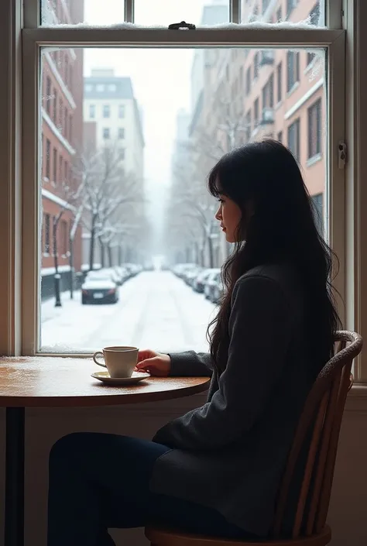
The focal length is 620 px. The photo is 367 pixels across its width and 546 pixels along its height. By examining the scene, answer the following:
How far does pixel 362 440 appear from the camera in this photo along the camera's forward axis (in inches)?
85.6

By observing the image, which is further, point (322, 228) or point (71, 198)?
point (71, 198)

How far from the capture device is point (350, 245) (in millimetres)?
2211

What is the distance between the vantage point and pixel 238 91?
2.43 meters

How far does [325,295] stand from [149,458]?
533 millimetres

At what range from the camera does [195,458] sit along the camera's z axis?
1.33m

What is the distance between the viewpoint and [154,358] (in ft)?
5.79

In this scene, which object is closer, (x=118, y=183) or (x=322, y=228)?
(x=322, y=228)

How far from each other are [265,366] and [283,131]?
56.7 inches

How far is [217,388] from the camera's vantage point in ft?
5.01

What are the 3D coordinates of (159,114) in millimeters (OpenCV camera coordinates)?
(-94, -632, 2479)

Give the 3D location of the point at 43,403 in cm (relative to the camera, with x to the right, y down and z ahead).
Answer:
(-31, 29, 140)

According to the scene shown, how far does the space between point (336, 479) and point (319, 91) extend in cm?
142

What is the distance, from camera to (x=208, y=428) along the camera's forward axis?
4.28 feet

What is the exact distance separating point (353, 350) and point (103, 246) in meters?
1.35

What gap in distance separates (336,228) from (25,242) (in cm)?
114

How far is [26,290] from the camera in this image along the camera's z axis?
2312mm

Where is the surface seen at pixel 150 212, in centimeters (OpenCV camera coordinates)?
(-13, -24, 249)

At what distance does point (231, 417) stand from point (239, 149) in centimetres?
62

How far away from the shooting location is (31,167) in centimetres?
231
